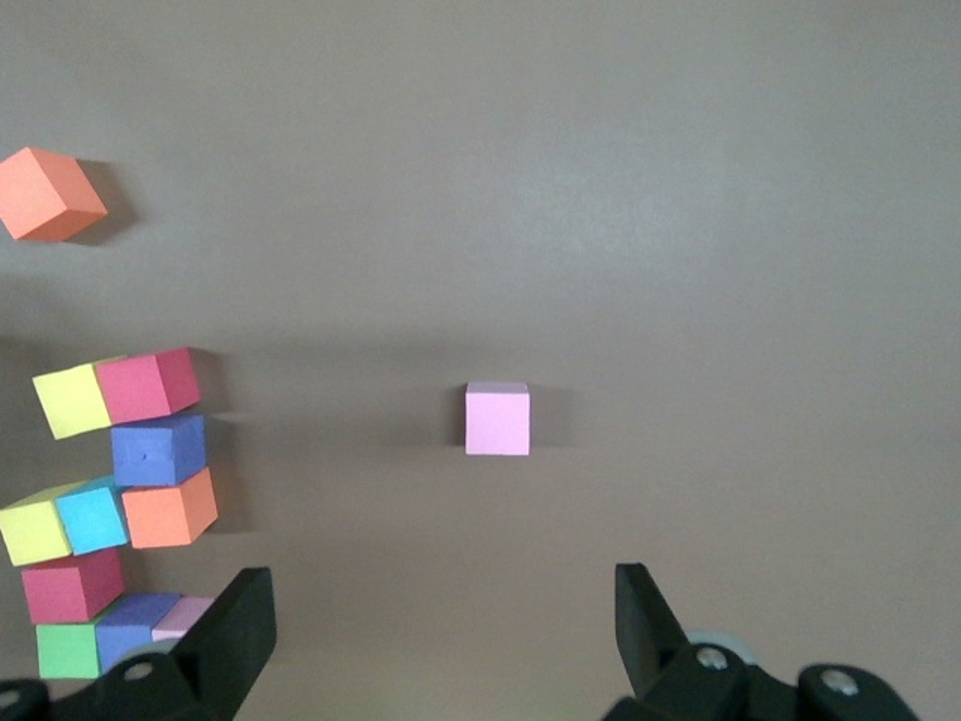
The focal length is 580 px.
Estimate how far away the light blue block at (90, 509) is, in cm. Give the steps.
Physical size ≈ 6.7 cm
Opposite edges: (84, 484), (100, 549)
Size in pixels = √((100 − 84)² + (549 − 484)²) = 67 px
Distance from the camera = focal length × physical size ÷ size in pixels = 580 × 6.7 ÷ 67 = 58.0 cm
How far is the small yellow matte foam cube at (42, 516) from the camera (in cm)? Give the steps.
Physical size ≈ 6.7 cm
Opposite edges: (37, 493), (53, 557)
Size in pixels = √((53 − 37)² + (557 − 493)²) = 66 px
Distance from the camera = focal length × physical size ÷ size in pixels = 580 × 6.7 ÷ 66 = 58.9 cm
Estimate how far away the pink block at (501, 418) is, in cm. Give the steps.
Physical size ≈ 5.7 cm
Opposite edges: (467, 418), (529, 418)
Size in pixels = 529 − 467 = 62 px
Distance from the camera = focal length × physical size ÷ size in pixels = 580 × 5.7 ÷ 62 = 53.3 cm
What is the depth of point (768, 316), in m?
0.582
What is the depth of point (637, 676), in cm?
13.2
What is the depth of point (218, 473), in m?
0.626
